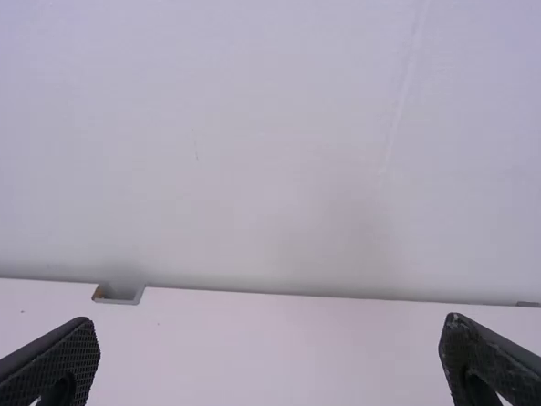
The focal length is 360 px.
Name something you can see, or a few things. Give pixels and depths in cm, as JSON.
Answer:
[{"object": "wall", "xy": [337, 209], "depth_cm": 44.2}]

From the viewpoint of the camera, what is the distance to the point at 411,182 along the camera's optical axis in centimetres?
41.8

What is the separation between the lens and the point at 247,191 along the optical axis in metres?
0.43

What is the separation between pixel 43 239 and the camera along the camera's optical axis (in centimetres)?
48.4

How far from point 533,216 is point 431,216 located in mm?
122

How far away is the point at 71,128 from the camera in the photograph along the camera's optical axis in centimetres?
39.5

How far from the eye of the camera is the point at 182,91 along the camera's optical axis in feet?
1.21

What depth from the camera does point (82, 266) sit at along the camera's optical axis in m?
0.51

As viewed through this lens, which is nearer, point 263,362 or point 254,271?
point 263,362

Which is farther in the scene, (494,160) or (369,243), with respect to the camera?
(369,243)

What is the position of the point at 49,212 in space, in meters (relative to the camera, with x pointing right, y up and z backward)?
(-0.288, -0.012, -0.459)

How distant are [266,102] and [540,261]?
41.6 centimetres

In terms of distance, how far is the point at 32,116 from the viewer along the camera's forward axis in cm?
38.9

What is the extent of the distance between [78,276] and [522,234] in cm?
60.9

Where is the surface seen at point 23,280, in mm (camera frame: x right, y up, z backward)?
(-348, -109, -493)

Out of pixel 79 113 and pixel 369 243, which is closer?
pixel 79 113

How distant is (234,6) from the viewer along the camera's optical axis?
326 mm

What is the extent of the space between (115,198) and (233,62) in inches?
8.87
